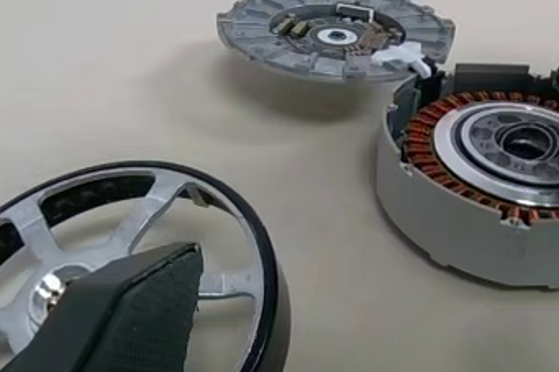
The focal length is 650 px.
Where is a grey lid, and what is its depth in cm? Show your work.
Location: (315, 33)
Edges: (219, 17), (449, 47)
Span in pixels = sqrt((449 - 219)^2 + (47 - 17)^2) = 232 px
True span ≈ 8.5 cm
Distance = focal length * true span / span in pixels = 650 * 8.5 / 232 = 23.8 cm
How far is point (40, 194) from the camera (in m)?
0.15
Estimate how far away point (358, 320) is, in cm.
16.9
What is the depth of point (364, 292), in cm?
17.7
